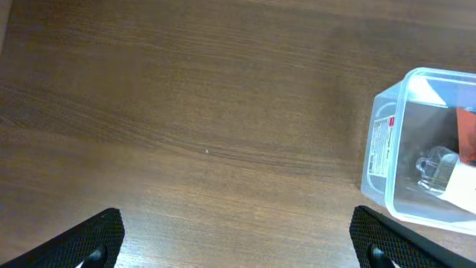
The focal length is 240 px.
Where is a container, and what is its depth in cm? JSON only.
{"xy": [413, 123], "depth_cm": 38.1}
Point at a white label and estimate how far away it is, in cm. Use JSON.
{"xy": [382, 132], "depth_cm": 32.4}
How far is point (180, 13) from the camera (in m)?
0.422
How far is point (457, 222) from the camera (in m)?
0.277
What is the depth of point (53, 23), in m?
0.435
